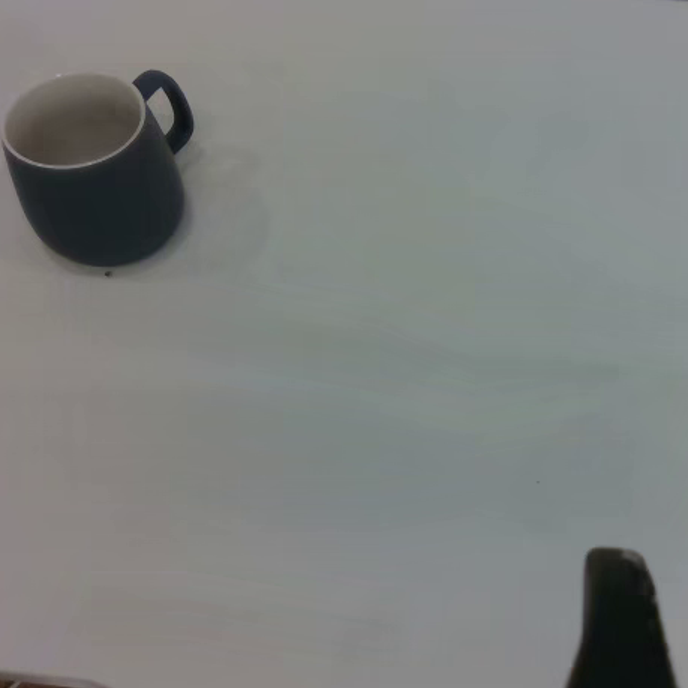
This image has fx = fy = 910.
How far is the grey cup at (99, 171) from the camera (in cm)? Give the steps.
Real size: about 11.6 cm
Edges: (95, 74), (103, 268)
Size in the image = sqrt((103 - 95)^2 + (268 - 74)^2) = 194 px
Distance from the camera = focal length * real size / size in the image = 910 * 11.6 / 194 = 54.4 cm
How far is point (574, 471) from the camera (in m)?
0.52
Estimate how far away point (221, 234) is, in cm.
60.3
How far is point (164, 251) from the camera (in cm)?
59.4
